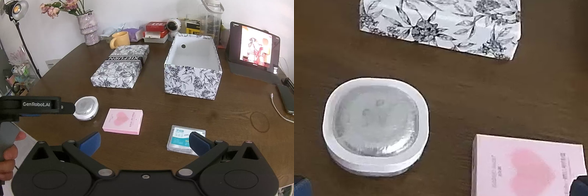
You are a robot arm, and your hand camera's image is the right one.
Along the camera's viewing axis, the heart at (527, 177) is 298mm out.
The span of the heart at (527, 177) from edge to edge is 37mm.
